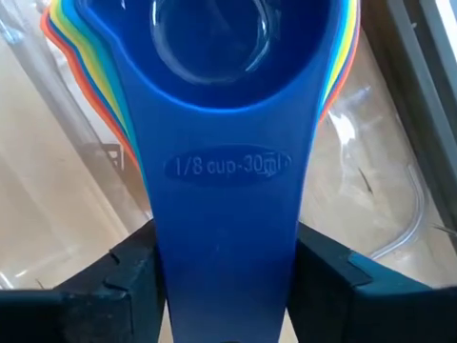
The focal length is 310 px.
From where the fingers are now, what move reaches the small blue cup at [216, 57]? Give all three directions. A rough figure will do. -> 5 mm to the left, 56 mm up, 22 mm back
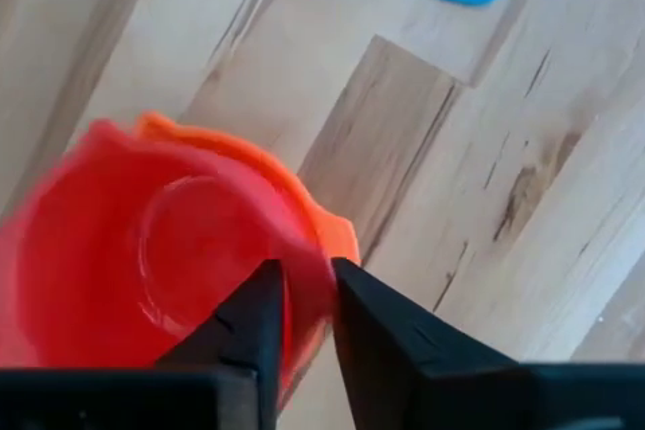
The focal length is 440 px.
From where the fingers are now, what move reaches the red cup at [140, 281]? Give all three directions. A rough figure will do. -> 56 mm to the left, 25 mm down, 38 mm forward
